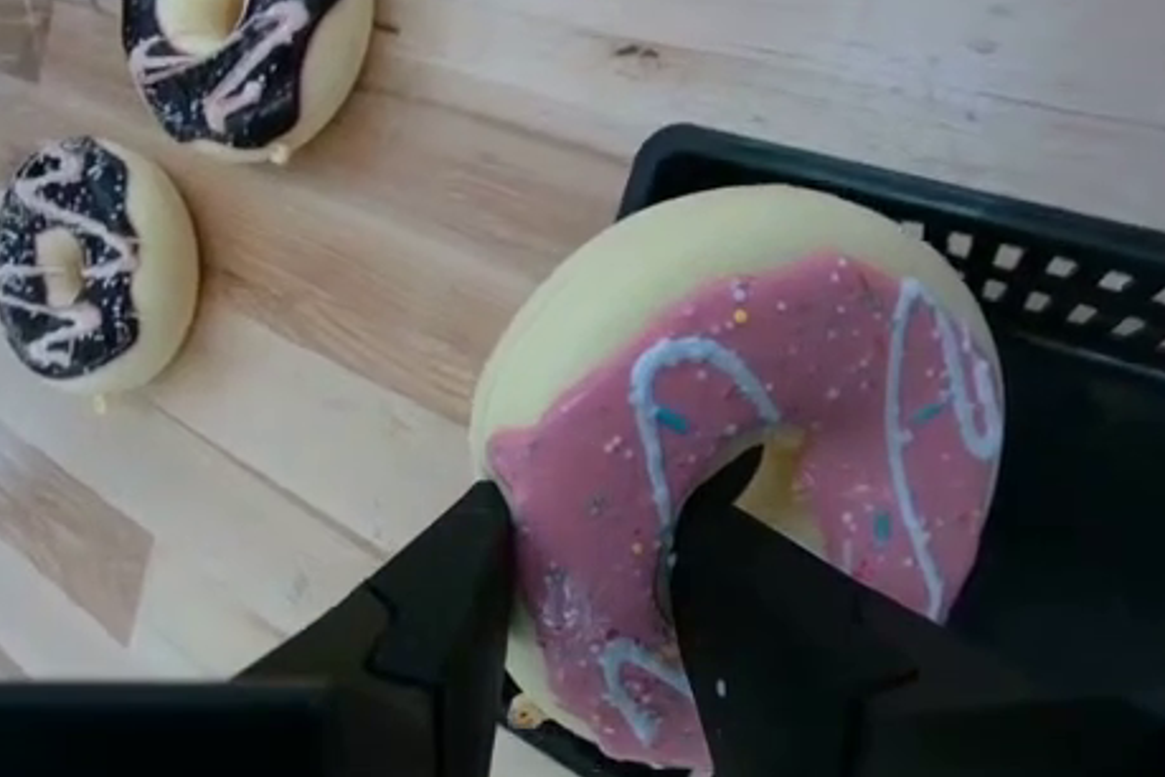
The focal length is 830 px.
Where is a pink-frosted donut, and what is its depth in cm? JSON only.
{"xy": [752, 321], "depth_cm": 9.4}
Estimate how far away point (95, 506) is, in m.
0.30
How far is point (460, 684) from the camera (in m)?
0.07
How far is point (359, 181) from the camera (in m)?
0.24
